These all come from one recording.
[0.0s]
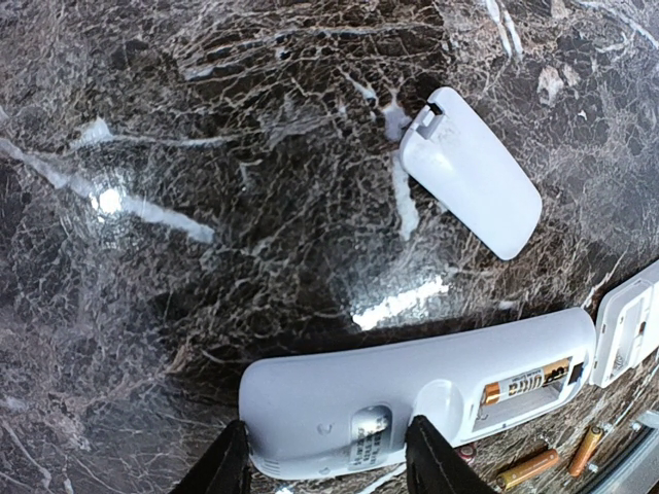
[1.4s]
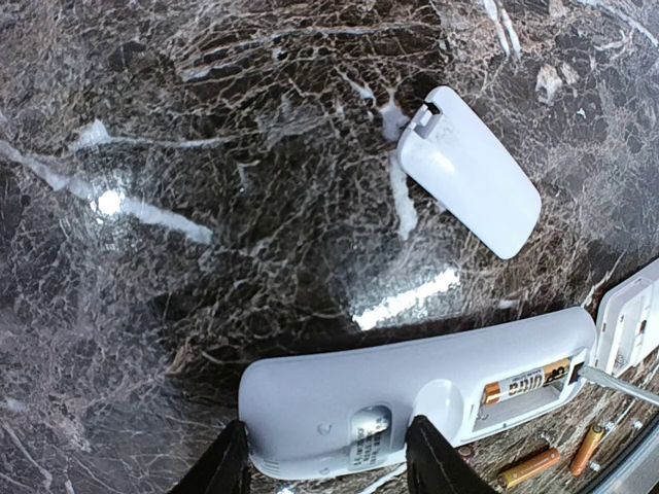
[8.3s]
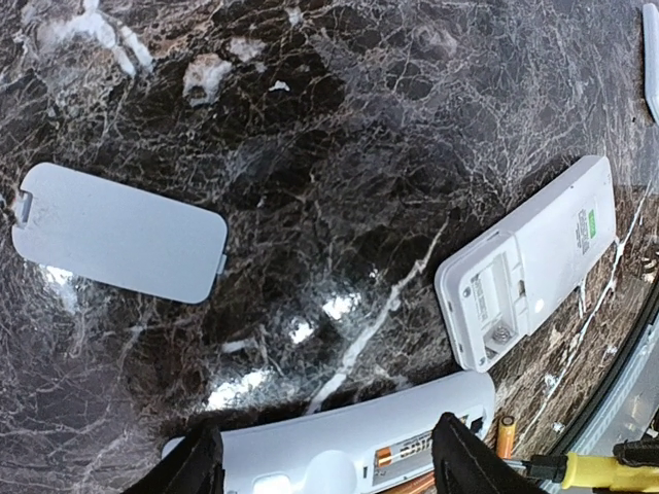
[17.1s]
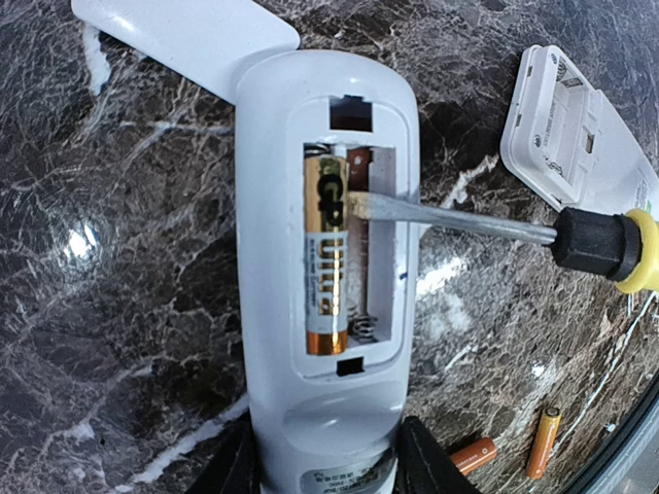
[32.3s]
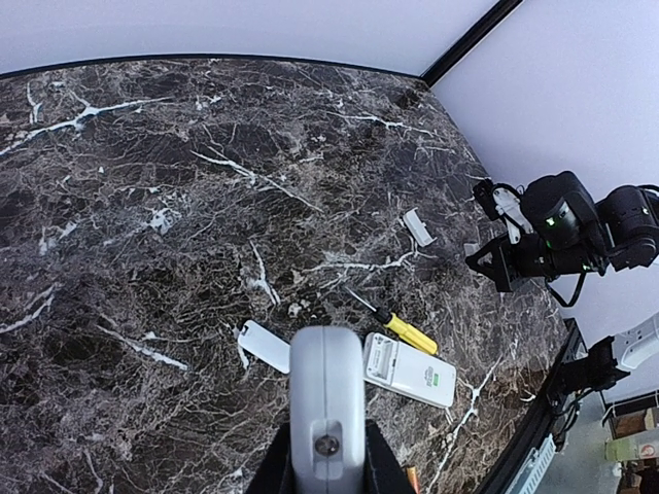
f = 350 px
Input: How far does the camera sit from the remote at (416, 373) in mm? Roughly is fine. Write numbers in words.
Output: Three hundred seventy-three millimetres
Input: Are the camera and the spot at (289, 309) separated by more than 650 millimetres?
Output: No
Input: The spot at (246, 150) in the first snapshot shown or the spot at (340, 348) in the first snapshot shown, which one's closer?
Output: The spot at (246, 150) in the first snapshot shown
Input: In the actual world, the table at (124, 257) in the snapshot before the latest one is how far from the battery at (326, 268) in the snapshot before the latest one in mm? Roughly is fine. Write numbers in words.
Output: Fifty-one millimetres
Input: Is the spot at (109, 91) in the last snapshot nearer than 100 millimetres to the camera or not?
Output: No
